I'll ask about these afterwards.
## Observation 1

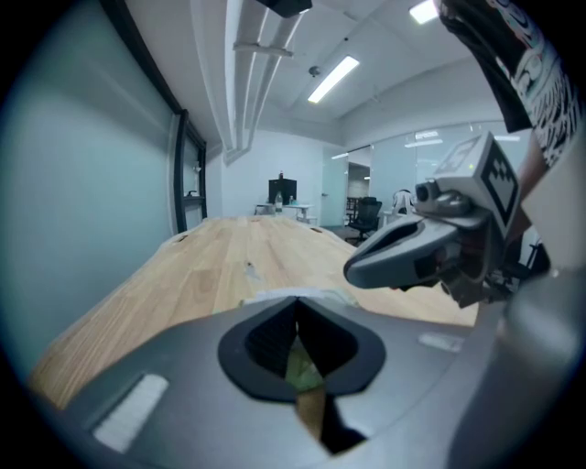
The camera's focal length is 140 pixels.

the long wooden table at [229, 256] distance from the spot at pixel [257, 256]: 0.3 ft
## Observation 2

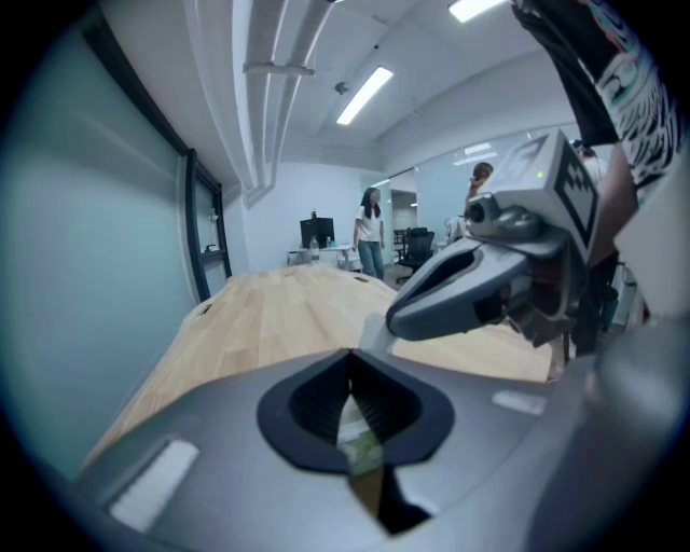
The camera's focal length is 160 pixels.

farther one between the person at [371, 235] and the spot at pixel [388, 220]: the spot at pixel [388, 220]
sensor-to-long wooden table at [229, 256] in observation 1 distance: 1.3 ft
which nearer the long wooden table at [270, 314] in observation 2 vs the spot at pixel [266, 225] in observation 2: the long wooden table at [270, 314] in observation 2
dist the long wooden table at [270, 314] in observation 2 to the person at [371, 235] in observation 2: 6.9 ft
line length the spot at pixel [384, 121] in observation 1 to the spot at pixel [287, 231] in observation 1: 12.3 ft
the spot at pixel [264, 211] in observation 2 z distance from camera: 9.3 ft
